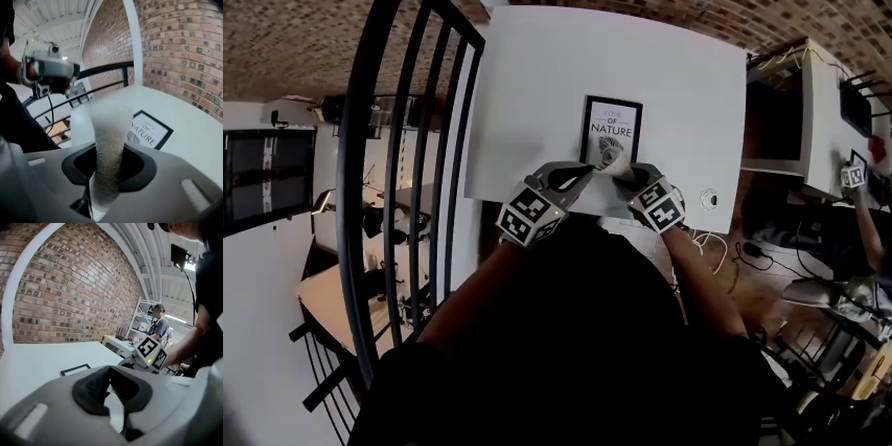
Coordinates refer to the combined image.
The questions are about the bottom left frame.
The depth gap between the point at (163, 350) and the farther point at (103, 351) is 43 centimetres.
The extra depth of the point at (114, 279) over the point at (89, 355) is 42 centimetres.
The point at (151, 366) has a depth from the camera of 14 centimetres.
In camera coordinates, the point at (104, 289) has a depth of 81 centimetres.
